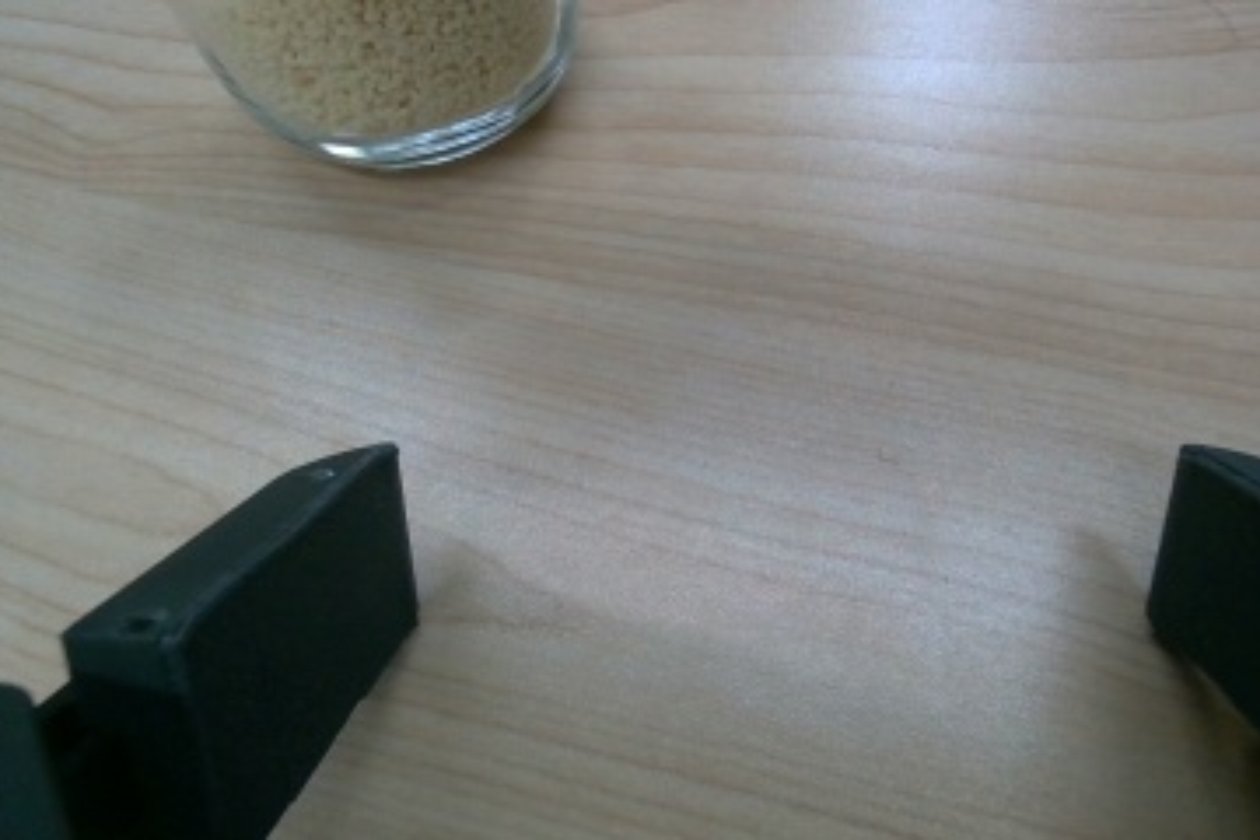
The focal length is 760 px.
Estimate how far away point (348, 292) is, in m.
0.118
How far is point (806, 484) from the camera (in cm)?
10.3
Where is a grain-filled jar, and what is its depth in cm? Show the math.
Location: (390, 82)
Opposite edges: (229, 84), (554, 84)
Size in the image = 554 - 229 = 325 px
Real size: about 4.7 cm
Depth = focal length * real size / size in the image = 760 * 4.7 / 325 = 11.0 cm
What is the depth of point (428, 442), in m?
0.107
